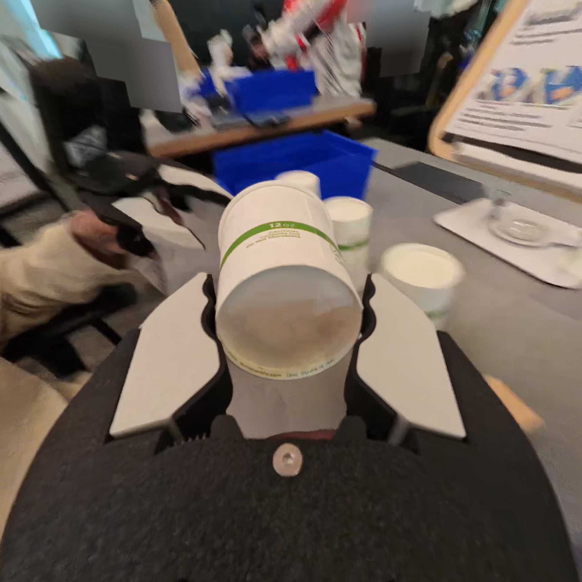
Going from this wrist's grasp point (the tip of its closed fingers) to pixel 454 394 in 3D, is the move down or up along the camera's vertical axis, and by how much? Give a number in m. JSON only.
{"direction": "down", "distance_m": 0.037}

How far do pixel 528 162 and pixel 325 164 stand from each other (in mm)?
277

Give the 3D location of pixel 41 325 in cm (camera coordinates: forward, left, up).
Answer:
(41.2, 42.1, -5.8)

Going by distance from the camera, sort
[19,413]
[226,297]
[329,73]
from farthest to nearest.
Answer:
1. [329,73]
2. [19,413]
3. [226,297]

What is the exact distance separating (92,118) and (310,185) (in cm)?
25.5

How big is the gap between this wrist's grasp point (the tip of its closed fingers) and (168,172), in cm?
22.2

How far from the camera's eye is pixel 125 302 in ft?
1.42

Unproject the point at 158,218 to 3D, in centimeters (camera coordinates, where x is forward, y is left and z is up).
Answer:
(23.4, 12.7, 6.9)

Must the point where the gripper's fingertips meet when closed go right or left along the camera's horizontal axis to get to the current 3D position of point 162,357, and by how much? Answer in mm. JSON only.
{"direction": "left", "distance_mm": 39}

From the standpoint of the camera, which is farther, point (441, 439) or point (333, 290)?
point (333, 290)

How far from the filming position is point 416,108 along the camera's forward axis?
49.99 inches

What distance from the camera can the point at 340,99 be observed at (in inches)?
35.94

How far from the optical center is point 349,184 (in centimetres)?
49.5

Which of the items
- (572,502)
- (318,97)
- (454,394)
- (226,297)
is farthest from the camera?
(318,97)

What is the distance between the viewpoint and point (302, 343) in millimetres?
108

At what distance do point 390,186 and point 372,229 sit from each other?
19.9 cm

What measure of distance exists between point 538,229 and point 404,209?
0.21 metres

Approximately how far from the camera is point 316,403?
248mm

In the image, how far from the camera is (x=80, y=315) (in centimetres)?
41.3

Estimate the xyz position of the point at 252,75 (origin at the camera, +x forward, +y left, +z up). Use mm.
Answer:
(779, 121, 686)

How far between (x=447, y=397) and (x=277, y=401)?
0.700ft

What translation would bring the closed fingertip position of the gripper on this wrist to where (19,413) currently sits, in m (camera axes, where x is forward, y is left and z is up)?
(0.134, 0.308, -0.149)

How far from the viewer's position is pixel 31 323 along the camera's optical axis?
1.318 feet

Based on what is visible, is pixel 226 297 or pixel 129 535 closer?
pixel 129 535

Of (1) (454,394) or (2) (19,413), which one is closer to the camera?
(1) (454,394)

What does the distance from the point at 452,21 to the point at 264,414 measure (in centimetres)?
195.8

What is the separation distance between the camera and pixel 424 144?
1.46 m
